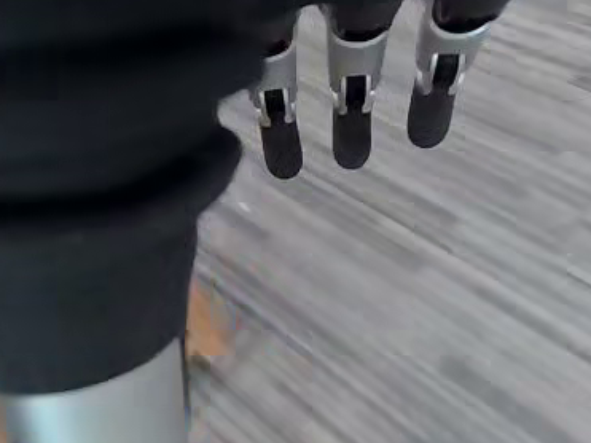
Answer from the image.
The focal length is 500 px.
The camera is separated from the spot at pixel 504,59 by 87.8 centimeters.
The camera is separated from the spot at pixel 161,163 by 6.2 centimeters.
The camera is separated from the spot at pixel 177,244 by 6.9 centimeters.
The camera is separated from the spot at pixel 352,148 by 21.1 centimeters.
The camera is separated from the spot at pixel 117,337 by 8.0 centimeters.
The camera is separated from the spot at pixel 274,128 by 18.5 centimeters.
